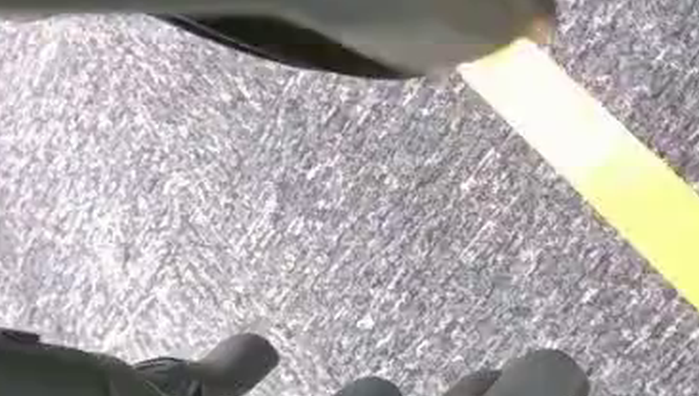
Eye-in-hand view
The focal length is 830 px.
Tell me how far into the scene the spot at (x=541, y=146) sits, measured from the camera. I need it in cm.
65.6 centimetres
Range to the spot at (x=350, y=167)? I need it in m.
0.773 metres
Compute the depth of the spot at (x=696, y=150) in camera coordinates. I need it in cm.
58.4 centimetres
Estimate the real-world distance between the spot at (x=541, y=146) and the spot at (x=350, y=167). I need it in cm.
19.1 centimetres
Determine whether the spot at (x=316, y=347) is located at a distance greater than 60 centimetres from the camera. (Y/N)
Y
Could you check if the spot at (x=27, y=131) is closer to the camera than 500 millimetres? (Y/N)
N
